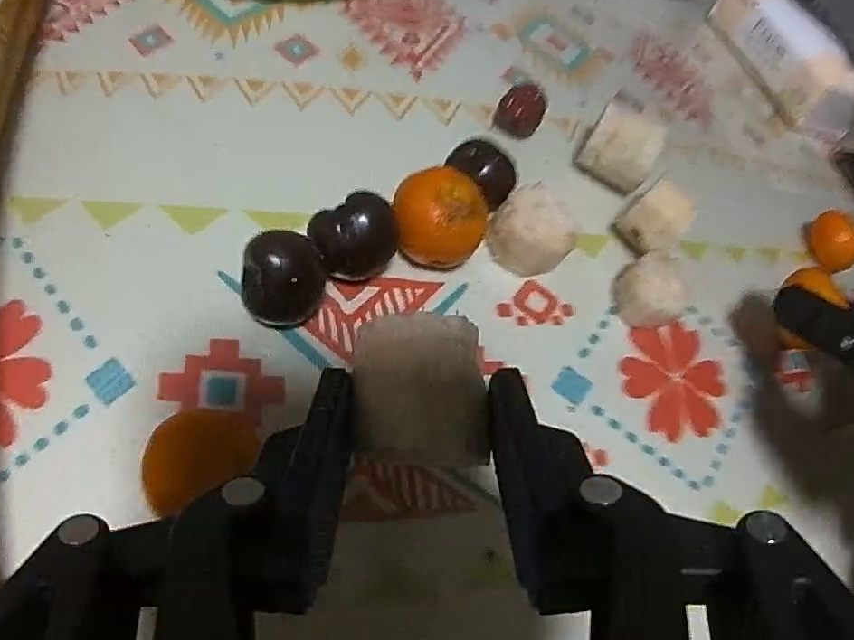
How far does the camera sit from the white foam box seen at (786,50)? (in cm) Depth: 34.5 centimeters.
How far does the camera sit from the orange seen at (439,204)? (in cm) Depth: 17.6 centimeters.
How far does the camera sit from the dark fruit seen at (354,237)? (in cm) Depth: 16.8 centimeters.
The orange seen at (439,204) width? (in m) 0.030 meters wide.
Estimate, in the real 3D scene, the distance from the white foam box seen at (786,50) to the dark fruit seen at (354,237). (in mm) Roughly 380 millimeters in a straight line.
